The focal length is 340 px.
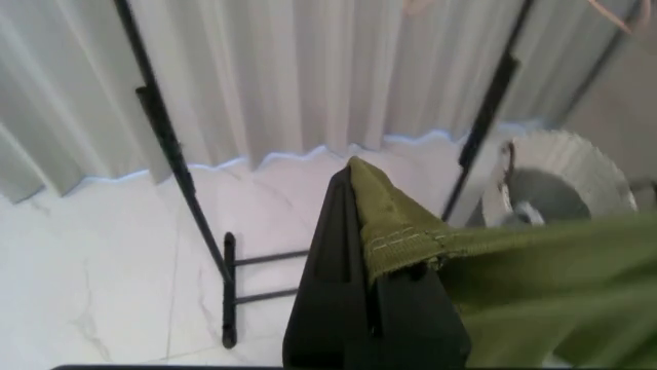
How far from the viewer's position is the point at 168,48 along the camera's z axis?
3.630 ft

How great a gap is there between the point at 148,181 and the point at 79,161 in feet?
0.892

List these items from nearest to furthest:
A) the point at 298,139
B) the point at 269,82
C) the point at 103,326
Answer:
the point at 103,326 → the point at 269,82 → the point at 298,139

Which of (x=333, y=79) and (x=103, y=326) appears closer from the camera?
(x=103, y=326)

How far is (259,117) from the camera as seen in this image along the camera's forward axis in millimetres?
1370

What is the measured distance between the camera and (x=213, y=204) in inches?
53.46

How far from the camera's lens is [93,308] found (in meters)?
1.053

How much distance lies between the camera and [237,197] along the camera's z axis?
138.3cm

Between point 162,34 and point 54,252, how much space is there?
33.94 inches

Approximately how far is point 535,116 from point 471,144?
1192 millimetres

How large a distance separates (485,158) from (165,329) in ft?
4.896

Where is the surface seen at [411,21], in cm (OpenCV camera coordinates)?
(31.0, -61.5, 122.3)

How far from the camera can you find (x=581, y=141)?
1.004 meters

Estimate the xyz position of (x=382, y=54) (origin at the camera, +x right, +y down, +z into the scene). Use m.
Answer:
(0.212, -0.509, 1.276)

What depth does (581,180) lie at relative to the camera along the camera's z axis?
1016mm

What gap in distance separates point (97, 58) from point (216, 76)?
14.48 inches

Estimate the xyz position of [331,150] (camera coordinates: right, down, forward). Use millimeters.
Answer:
(19, -174, 1579)

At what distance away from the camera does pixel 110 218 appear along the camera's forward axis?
4.232ft

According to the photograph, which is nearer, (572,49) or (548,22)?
(548,22)

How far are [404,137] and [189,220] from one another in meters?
1.052

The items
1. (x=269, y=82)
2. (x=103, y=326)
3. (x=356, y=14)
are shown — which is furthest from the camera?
(x=269, y=82)

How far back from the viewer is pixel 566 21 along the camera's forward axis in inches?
53.43

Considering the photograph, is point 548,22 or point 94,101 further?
point 548,22
